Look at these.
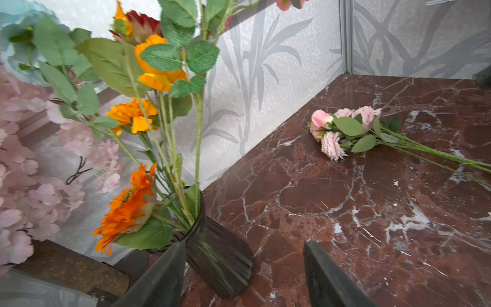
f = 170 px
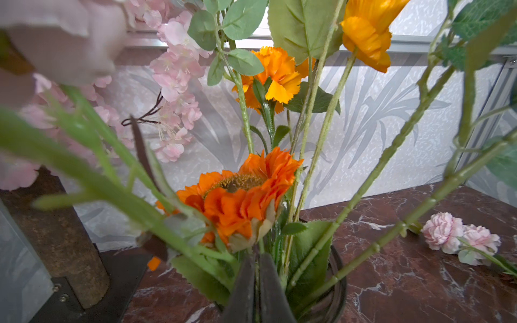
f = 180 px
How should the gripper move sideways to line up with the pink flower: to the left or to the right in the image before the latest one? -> right
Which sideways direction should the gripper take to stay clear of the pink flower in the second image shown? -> left
